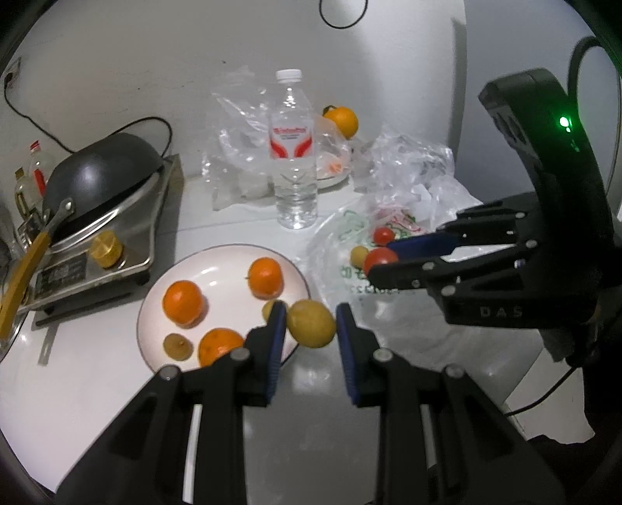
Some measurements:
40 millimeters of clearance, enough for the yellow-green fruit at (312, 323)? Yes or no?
Yes.

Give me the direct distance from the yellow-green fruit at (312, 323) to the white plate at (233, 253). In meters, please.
0.186

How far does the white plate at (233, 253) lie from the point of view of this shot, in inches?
10.6

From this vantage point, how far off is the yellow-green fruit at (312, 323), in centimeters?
11.1

